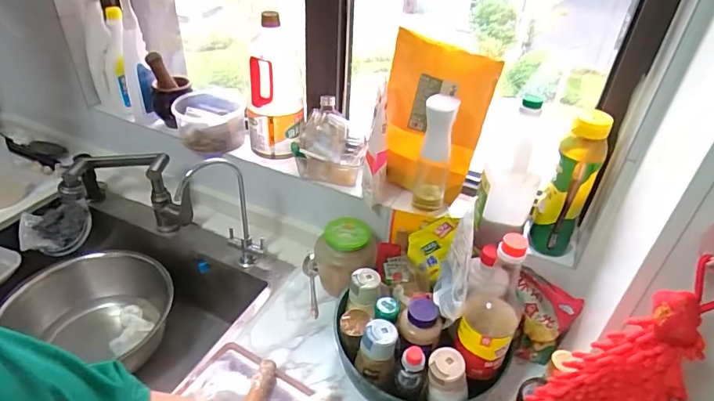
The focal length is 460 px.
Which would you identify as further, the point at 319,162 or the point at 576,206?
the point at 319,162

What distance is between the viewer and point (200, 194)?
106.6 cm

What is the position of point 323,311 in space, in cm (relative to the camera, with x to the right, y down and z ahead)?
(-6.2, 20.6, 85.4)

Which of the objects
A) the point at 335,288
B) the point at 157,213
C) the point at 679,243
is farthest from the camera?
the point at 157,213

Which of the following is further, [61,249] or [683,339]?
[61,249]

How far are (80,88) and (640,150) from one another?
119.3cm

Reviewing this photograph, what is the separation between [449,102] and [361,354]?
0.40 meters

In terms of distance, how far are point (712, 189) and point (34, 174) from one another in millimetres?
1335

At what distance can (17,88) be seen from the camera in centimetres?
122.4

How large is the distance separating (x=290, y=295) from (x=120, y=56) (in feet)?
2.12

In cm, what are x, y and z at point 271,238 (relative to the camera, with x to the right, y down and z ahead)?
(-18.8, 8.3, 101.0)

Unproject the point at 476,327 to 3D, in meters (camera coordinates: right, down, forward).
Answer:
(0.166, 0.177, 0.640)

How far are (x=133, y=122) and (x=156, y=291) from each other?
39.3 cm

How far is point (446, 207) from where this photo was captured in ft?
2.75

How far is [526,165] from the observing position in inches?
26.50

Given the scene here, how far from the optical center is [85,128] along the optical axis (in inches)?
45.87

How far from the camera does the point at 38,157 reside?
3.865ft

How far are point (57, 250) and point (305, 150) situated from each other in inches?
24.70

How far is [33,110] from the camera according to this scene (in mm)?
1251

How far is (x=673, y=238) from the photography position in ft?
1.42

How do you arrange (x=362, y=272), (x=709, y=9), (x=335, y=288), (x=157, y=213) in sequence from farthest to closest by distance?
(x=157, y=213), (x=335, y=288), (x=362, y=272), (x=709, y=9)

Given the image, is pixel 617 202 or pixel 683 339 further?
pixel 617 202

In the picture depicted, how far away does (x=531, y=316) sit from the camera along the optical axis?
2.394ft
